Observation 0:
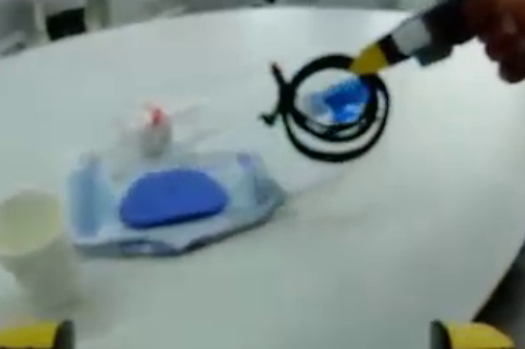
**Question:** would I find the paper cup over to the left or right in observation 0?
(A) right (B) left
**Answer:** B

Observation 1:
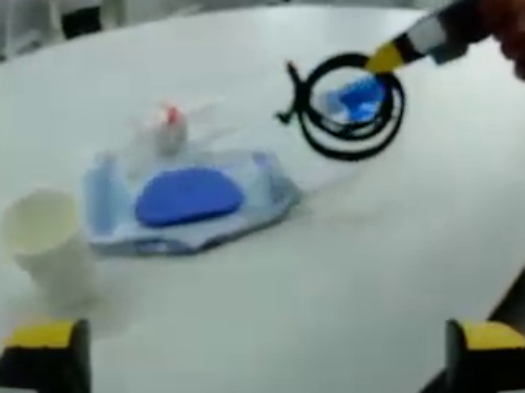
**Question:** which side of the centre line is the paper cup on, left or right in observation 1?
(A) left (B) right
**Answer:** A

